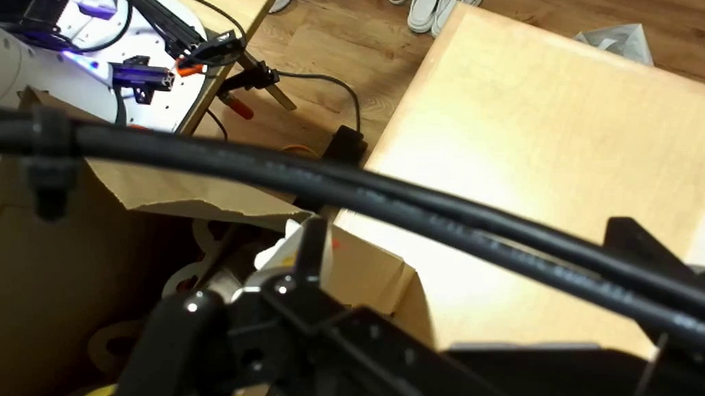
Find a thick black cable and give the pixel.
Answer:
(370, 197)

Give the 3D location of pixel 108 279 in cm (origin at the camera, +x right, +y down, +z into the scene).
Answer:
(-19.4, 6.5, 41.3)

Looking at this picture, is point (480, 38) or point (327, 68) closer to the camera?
point (480, 38)

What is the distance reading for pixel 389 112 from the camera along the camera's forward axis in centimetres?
153.4

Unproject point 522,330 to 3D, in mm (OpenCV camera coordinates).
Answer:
(193, 151, 566)

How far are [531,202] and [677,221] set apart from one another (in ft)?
0.519

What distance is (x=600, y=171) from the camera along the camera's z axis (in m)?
0.584

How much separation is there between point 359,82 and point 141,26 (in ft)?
2.928

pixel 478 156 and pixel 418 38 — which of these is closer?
pixel 478 156

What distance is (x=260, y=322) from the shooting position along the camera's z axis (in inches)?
4.44

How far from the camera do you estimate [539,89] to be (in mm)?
626

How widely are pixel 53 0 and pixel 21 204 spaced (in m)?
0.628

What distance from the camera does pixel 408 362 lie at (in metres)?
0.085

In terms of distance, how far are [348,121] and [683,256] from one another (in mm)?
1131

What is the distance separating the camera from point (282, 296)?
4.43 inches

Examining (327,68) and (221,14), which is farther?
(327,68)

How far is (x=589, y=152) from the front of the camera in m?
0.592

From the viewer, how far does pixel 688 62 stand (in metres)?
1.339
